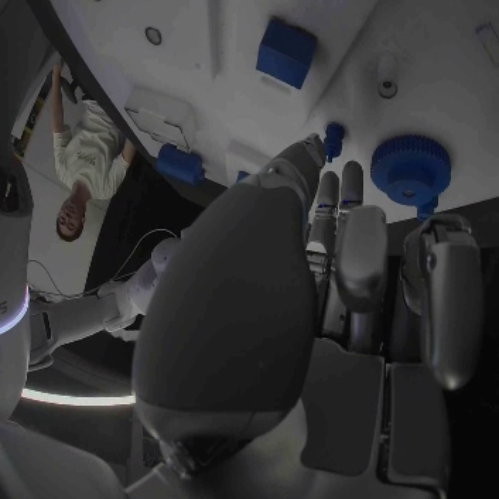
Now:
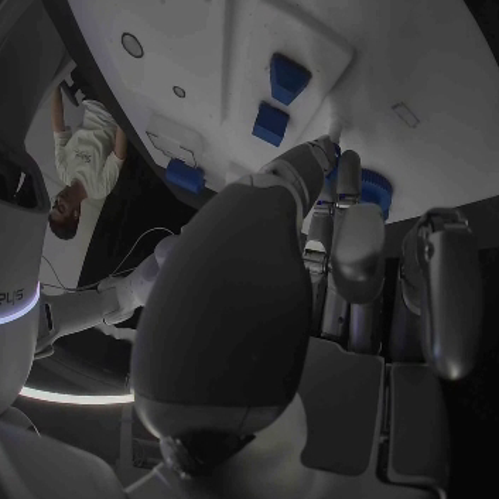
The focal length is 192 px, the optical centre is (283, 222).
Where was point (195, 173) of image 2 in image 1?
[190, 159]
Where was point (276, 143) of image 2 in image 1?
[295, 82]
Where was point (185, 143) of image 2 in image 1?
[171, 117]
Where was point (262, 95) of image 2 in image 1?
[271, 5]
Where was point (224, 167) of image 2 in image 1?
[223, 148]
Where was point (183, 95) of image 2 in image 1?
[158, 40]
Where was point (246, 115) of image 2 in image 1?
[248, 45]
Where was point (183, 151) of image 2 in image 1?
[169, 129]
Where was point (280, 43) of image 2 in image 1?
out of view
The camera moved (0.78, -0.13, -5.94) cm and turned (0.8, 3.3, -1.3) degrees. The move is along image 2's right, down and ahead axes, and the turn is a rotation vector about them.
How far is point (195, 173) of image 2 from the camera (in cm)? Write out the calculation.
Same point in image 1: (190, 159)
Lens distortion: too large to triangulate
Estimated depth: about 27.7 cm
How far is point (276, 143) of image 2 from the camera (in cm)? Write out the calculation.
Same point in image 1: (295, 82)
Lens distortion: too large to triangulate
Estimated depth: about 13.2 cm
